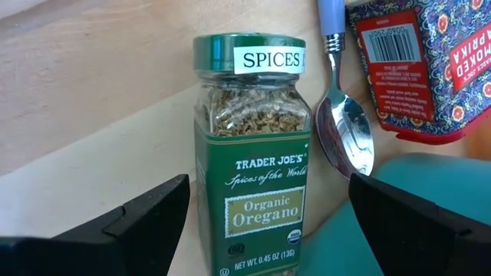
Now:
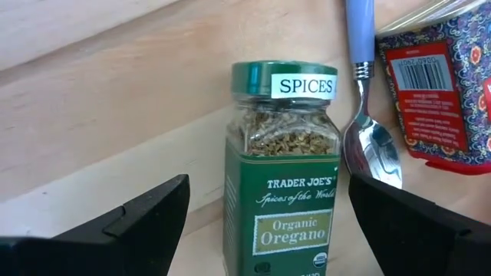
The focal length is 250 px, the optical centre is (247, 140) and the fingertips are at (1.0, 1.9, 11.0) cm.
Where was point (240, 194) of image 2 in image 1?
[208, 177]
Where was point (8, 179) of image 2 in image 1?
out of view
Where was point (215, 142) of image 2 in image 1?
[184, 123]
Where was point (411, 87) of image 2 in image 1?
[382, 59]
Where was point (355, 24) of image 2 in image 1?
out of view
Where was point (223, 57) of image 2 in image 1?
[184, 31]
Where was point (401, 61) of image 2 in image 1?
[372, 32]
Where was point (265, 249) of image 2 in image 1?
[238, 231]
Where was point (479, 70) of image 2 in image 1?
[445, 39]
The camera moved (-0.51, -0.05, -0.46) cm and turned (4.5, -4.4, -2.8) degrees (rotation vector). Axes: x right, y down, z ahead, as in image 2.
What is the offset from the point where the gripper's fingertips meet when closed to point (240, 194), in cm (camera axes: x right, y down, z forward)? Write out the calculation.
In image 1: (208, 177)
Lens distortion: small, but there's too little parallax to triangulate reliably
Depth ≈ 8.9 cm
Right of the camera = (x - centre x) × depth / focal length = (240 - 247) × 8.9 / 250 = -0.2 cm
Down from the camera = (y - centre y) × depth / focal length = (194 - 140) × 8.9 / 250 = 1.9 cm
From the fingertips = (right, down, depth) - fingertips = (-0.2, 1.9, 8.9) - (1.0, 1.9, 11.0) = (-1.2, 0.0, -2.1) cm
Is that point where the fingertips would close? yes
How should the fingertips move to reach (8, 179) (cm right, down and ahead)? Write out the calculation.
In image 1: out of view, so can't triangulate
Depth ≈ 10.5 cm
Right of the camera ≈ -10.2 cm
Down from the camera ≈ 1.7 cm
From the fingertips = (right, down, depth) - fingertips = (-10.2, 1.7, 10.5) - (1.0, 1.9, 11.0) = (-11.2, -0.2, -0.5) cm
Is that point where the fingertips would close? no
